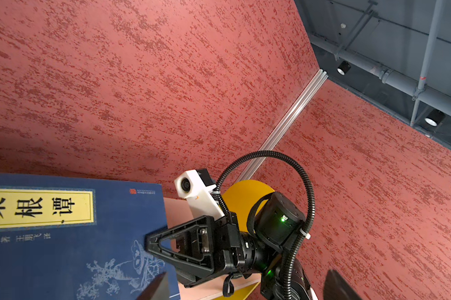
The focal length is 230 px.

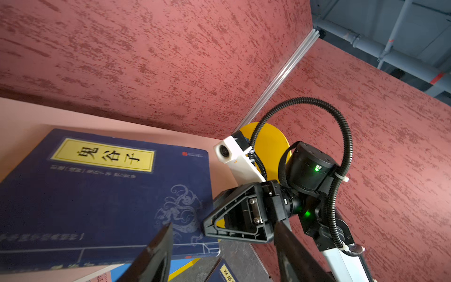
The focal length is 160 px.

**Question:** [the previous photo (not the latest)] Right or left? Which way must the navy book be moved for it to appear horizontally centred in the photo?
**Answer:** right

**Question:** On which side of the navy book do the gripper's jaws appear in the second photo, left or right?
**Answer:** right

